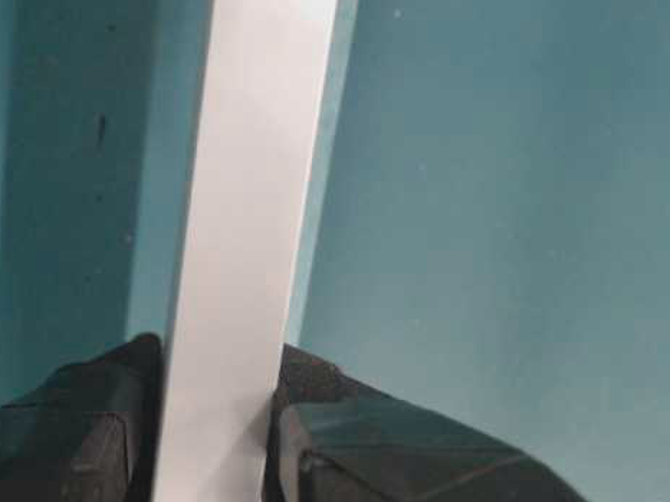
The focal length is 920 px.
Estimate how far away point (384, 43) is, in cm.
20.7
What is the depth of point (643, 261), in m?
0.220
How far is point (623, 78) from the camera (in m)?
0.209
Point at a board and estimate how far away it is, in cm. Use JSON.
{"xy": [242, 292], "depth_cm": 11.6}
